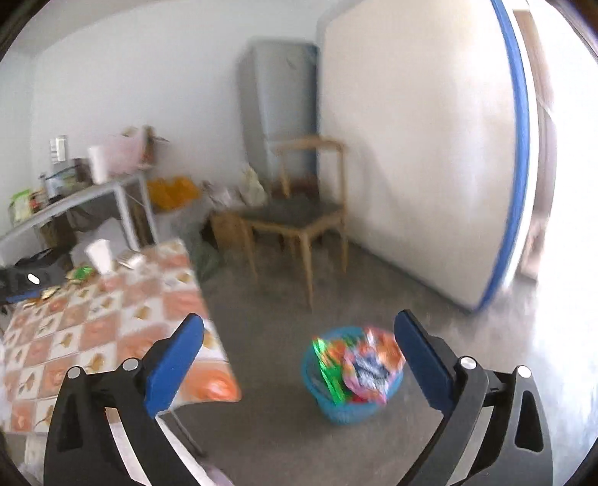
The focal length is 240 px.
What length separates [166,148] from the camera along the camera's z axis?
183.8 centimetres

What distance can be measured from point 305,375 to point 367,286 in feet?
2.436

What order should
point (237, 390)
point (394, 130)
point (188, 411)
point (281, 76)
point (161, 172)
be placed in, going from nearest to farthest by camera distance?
1. point (237, 390)
2. point (188, 411)
3. point (394, 130)
4. point (281, 76)
5. point (161, 172)

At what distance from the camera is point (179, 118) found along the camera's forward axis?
1802 millimetres

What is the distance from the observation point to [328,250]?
5.082 ft

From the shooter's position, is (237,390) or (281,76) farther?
(281,76)

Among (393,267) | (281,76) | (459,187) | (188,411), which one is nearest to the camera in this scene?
(188,411)

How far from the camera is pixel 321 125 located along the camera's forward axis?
1.631 m

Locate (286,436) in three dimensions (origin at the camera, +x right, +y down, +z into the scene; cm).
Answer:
(-3.5, 55.6, 51.2)

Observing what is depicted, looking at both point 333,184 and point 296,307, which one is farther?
point 333,184

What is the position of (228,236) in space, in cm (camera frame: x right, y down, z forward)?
(-50.4, -5.1, 164.2)

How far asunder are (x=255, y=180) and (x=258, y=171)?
20.5cm

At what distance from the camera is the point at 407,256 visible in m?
1.180

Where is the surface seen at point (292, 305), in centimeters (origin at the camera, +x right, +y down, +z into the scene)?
(-3.1, 29.4, 108.0)

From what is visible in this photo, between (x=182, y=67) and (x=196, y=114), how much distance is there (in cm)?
55.3

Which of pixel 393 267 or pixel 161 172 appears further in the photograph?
pixel 161 172

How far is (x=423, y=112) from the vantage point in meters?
0.877

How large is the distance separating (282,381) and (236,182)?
198.9 cm

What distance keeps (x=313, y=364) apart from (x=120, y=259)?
604 mm

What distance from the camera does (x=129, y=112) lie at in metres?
1.537

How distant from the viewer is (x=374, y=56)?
0.987 meters

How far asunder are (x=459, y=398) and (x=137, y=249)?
1.232 metres

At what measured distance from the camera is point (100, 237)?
119.2 cm
